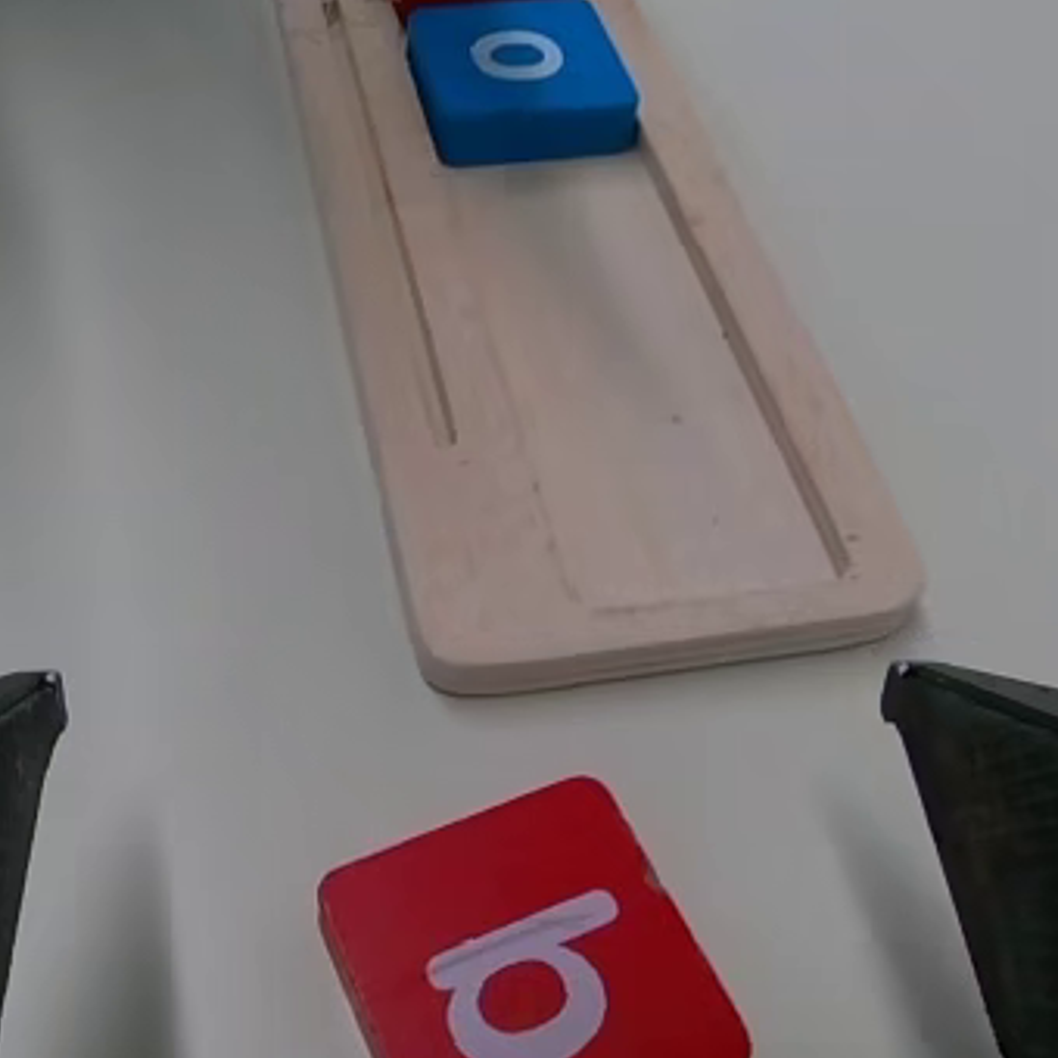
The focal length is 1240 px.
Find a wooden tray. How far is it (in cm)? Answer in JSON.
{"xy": [627, 468], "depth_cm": 15.0}
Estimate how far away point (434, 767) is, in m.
0.13
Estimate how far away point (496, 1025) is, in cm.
10.4
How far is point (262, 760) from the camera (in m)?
0.13
